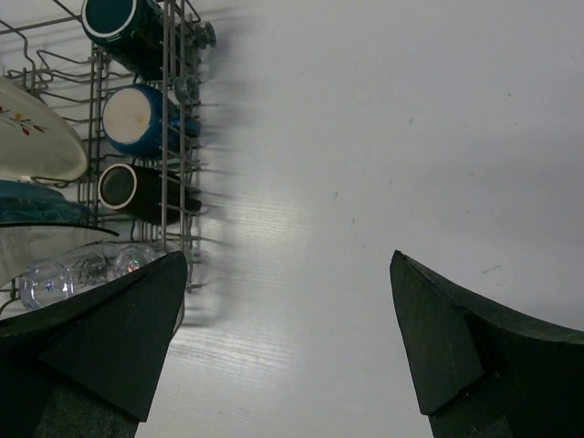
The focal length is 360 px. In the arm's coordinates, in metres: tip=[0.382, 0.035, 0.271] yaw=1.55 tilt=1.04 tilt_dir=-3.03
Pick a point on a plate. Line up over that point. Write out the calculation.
Plate: at (41, 148)
Where the gripper would land: (348, 267)
Gap right in the image ≈ -0.355 m
Gap up in the image ≈ 0.141 m
Image right, in the arm's axes = (cos(yaw), sin(yaw)) = (cos(1.55), sin(1.55)) = (0.021, 1.000)
Image up, in the arm's axes = (-sin(yaw), cos(yaw)) = (-1.000, 0.021)
Move = gap right × image right + gap up × image up = -0.355 × (0.021, 1.000) + 0.141 × (-1.000, 0.021) = (-0.148, -0.352) m
New position = tip + move = (0.382, 0.035) + (-0.148, -0.352) = (0.234, -0.317) m
Distance to move = √((-0.148)² + (-0.352)²) = 0.382 m
Lined up before moving (within 0.02 m)? 0.382 ≥ 0.02, so no
